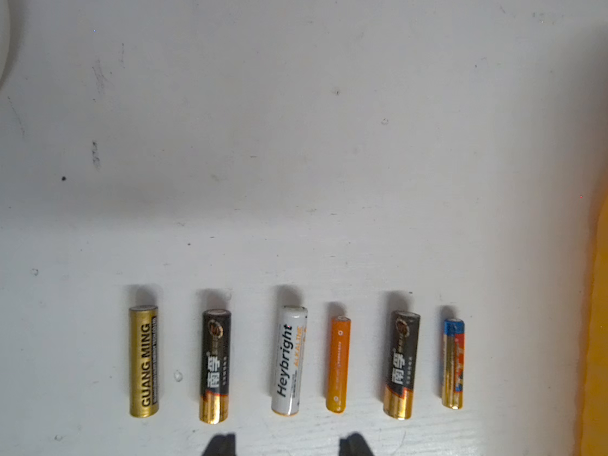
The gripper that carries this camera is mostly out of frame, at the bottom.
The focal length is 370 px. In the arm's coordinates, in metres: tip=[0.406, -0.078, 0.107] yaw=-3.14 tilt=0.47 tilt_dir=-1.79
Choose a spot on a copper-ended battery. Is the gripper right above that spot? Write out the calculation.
Copper-ended battery: pixel (216, 317)
Going straight down, the gripper lands at: (270, 345)
Error right in the image ~ -0.026 m
Error up in the image ~ 0.016 m
Image right, in the arm's axes = (cos(yaw), sin(yaw)) = (cos(-3.14), sin(-3.14)) = (-1.000, -0.002)
Image up, in the arm's axes = (-sin(yaw), cos(yaw)) = (0.002, -1.000)
Move = error right * image right + error up * image up = -0.026 * (-1.000, -0.002) + 0.016 * (0.002, -1.000) = (0.026, -0.016) m
Target = tip + move = (0.406, -0.078) + (0.026, -0.016) = (0.432, -0.094) m
Distance to move = sqrt(0.026**2 + (-0.016)**2) = 0.031 m
Lined up (within 0.02 m)? 0.031 >= 0.02, so no
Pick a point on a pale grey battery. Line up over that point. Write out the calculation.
Pale grey battery: pixel (292, 314)
Going straight down, the gripper lands at: (270, 345)
Error right in the image ~ 0.010 m
Error up in the image ~ 0.017 m
Image right, in the arm's axes = (cos(yaw), sin(yaw)) = (cos(-3.14), sin(-3.14)) = (-1.000, -0.002)
Image up, in the arm's axes = (-sin(yaw), cos(yaw)) = (0.002, -1.000)
Move = error right * image right + error up * image up = 0.010 * (-1.000, -0.002) + 0.017 * (0.002, -1.000) = (-0.010, -0.017) m
Target = tip + move = (0.406, -0.078) + (-0.010, -0.017) = (0.396, -0.095) m
Distance to move = sqrt((-0.010)**2 + (-0.017)**2) = 0.01972 m
Lined up before the move (within 0.02 m)? 0.01972 < 0.02, so yes
